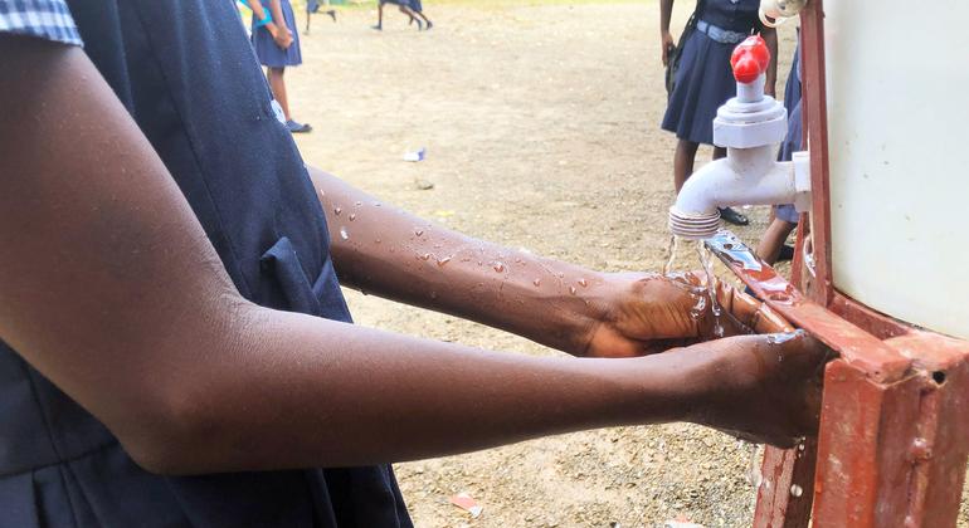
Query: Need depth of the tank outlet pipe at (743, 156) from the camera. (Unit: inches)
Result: 25.4
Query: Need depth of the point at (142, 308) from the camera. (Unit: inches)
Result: 19.1
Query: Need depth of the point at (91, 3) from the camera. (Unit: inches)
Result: 20.1
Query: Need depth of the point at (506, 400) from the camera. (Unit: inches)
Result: 21.6
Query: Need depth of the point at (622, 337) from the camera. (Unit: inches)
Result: 28.7
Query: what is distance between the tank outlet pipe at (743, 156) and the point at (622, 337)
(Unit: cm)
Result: 13.6
